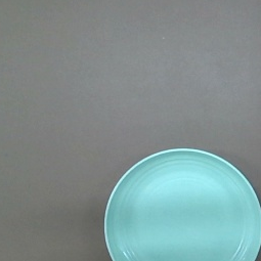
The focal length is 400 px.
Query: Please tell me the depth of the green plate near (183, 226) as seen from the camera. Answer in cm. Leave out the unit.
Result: 50
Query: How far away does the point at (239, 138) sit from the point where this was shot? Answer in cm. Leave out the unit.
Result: 50
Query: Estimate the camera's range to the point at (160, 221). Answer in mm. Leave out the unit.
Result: 510
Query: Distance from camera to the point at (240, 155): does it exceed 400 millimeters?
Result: Yep.
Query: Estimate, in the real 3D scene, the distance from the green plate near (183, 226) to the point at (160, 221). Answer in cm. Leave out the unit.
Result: 3
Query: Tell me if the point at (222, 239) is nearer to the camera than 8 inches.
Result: Nope.
